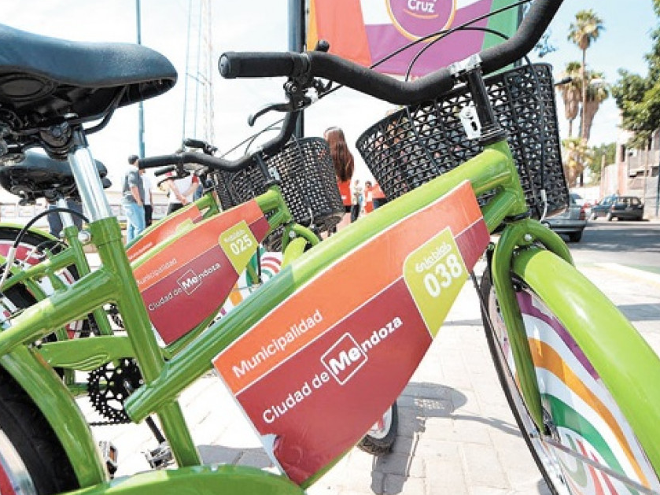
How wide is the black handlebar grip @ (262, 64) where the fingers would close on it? 29 millimeters
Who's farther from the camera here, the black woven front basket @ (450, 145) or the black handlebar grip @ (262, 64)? the black woven front basket
